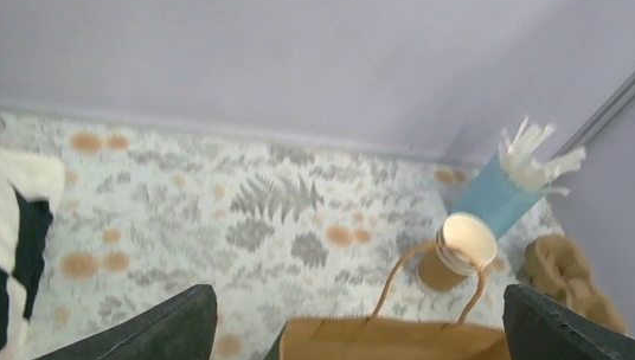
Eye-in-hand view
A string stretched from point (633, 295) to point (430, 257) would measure 0.477 m.
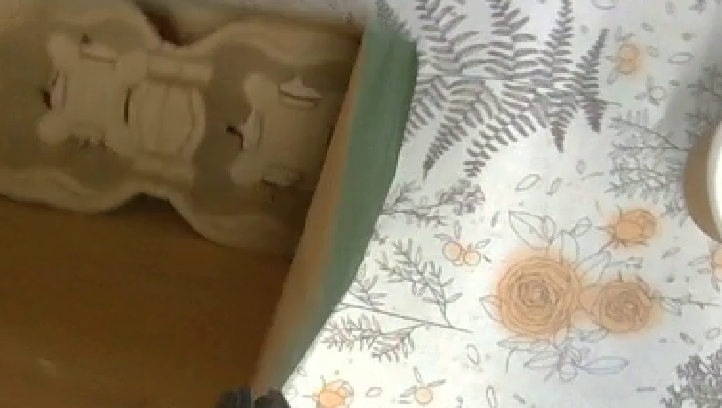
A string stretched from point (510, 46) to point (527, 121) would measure 0.038 m.
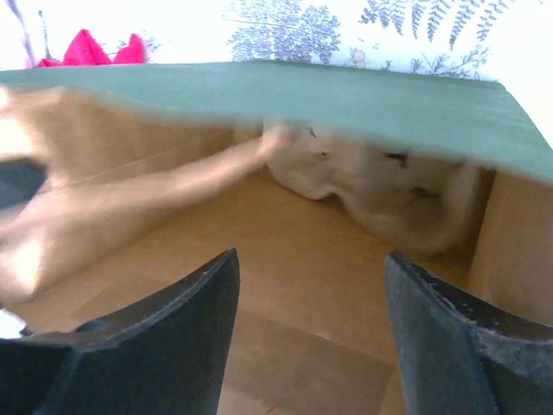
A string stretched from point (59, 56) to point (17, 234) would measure 0.400 m.
